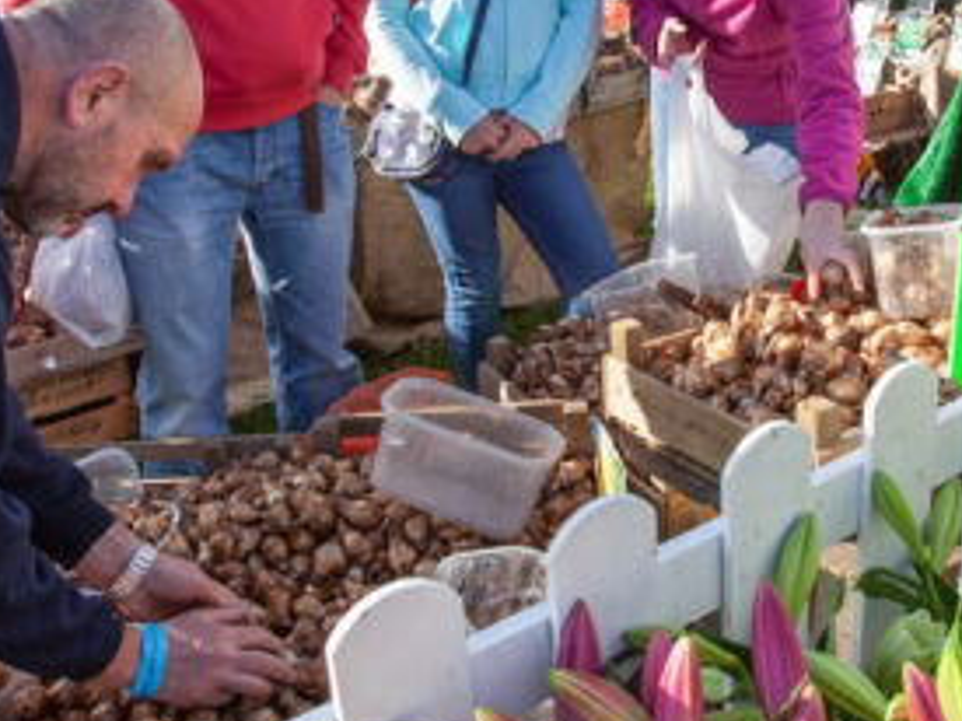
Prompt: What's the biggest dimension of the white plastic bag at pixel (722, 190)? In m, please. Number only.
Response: 0.50

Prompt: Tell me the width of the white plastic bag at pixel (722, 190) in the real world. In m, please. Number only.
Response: 0.33

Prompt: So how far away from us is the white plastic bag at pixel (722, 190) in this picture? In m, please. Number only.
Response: 3.23

